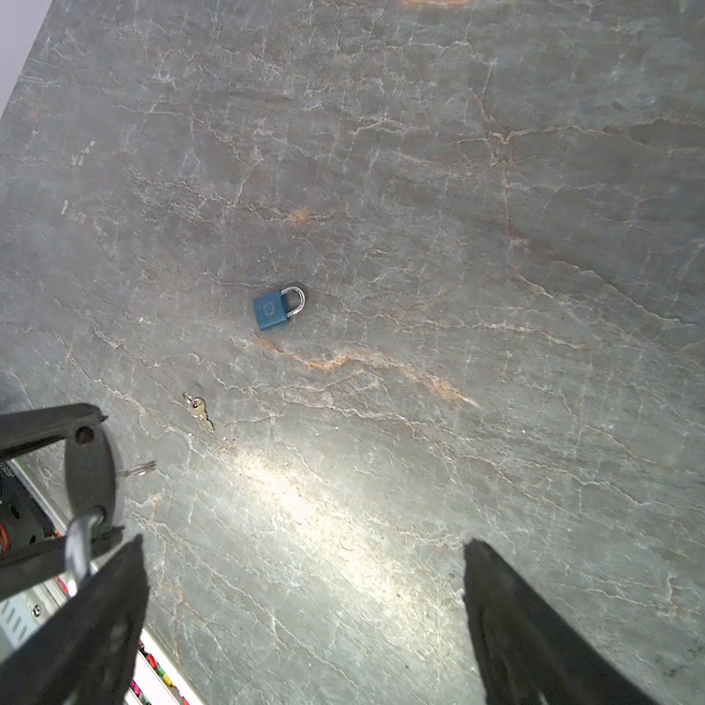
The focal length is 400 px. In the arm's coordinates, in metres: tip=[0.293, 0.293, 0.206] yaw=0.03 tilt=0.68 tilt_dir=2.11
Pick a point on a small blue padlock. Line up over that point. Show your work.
Small blue padlock: at (271, 312)
Going straight down, the gripper lands at: (401, 449)
Gap right in the picture ~ -0.094 m
Gap up in the picture ~ 0.096 m
Picture right, in the arm's axes = (cos(yaw), sin(yaw)) = (cos(0.03), sin(0.03)) = (1.000, 0.030)
Picture up, in the arm's axes = (-sin(yaw), cos(yaw)) = (-0.030, 1.000)
Move = gap right * picture right + gap up * picture up = -0.094 * (1.000, 0.030) + 0.096 * (-0.030, 1.000) = (-0.097, 0.093) m
Goal = tip + move = (0.293, 0.293) + (-0.097, 0.093) = (0.196, 0.386) m
Length of the move = sqrt((-0.097)**2 + 0.093**2) = 0.134 m
Lined up before moving (within 0.02 m)? 0.134 >= 0.02, so no
